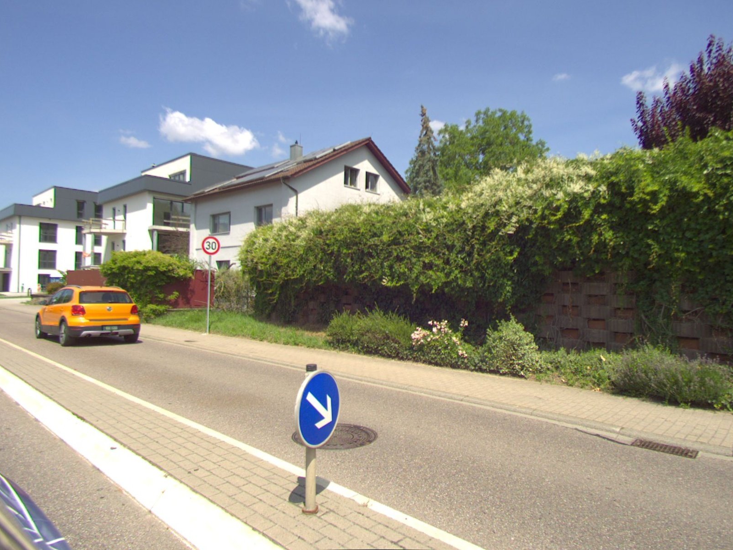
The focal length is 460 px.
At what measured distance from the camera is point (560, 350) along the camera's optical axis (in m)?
8.17

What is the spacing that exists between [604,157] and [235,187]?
2382 cm

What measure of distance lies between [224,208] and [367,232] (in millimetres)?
21521

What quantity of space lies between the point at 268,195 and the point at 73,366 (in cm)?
1897

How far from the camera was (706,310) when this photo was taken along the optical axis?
22.0 feet

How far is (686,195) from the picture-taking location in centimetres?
642

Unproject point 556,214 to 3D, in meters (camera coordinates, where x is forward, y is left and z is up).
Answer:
(7.32, -3.09, 0.96)

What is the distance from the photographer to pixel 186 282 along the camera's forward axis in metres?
18.8

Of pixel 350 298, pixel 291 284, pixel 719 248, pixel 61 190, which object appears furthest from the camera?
pixel 61 190

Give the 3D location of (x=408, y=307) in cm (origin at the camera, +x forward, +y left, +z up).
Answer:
(1055, -98, -74)

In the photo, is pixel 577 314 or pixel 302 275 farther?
pixel 302 275

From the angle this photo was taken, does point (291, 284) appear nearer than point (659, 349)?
No

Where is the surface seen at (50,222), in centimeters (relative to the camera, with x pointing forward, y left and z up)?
(6301, 4257, 683)

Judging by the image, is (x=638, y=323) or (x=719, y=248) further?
(x=638, y=323)

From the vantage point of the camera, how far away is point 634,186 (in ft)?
22.4

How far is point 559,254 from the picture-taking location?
7.70 metres

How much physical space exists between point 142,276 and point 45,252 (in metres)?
56.6

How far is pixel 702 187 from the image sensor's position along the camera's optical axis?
6227mm

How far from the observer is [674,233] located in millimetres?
6600

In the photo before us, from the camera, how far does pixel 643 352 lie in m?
7.09

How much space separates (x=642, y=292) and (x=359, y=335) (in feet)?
17.9

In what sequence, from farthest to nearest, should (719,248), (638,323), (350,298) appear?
(350,298) → (638,323) → (719,248)

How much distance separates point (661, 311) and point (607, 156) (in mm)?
2739
